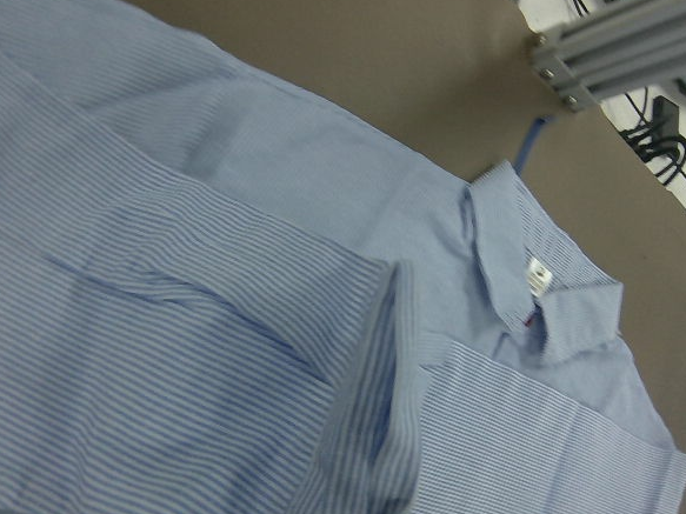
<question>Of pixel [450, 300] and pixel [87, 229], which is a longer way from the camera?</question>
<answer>Pixel [450, 300].</answer>
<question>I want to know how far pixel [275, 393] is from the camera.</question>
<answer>28.3 cm.</answer>
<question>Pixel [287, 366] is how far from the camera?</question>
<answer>28.8 cm.</answer>
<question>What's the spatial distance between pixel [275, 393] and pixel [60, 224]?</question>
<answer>12.9 cm.</answer>
